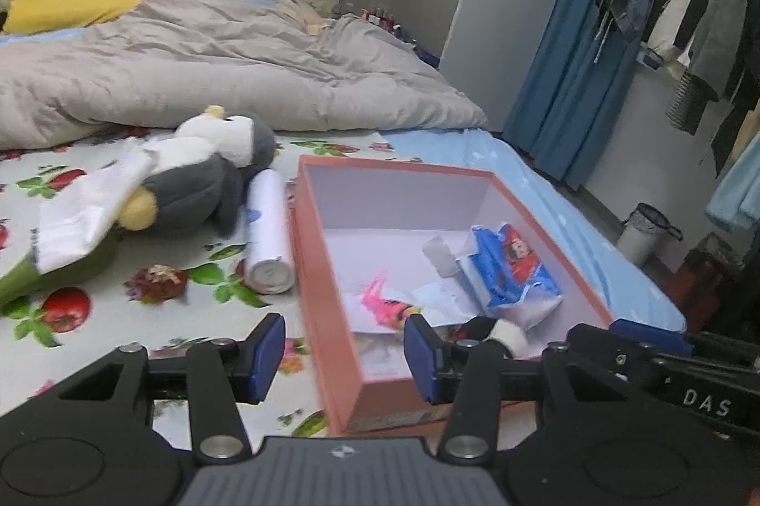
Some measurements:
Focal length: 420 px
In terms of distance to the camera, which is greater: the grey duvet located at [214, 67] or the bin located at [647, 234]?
bin
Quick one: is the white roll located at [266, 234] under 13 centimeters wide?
Yep
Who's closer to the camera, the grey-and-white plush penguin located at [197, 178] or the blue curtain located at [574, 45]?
grey-and-white plush penguin
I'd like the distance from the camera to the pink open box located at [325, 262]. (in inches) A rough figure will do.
15
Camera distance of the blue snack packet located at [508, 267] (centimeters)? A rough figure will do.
48
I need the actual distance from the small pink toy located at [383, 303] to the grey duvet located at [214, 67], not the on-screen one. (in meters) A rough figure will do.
0.57
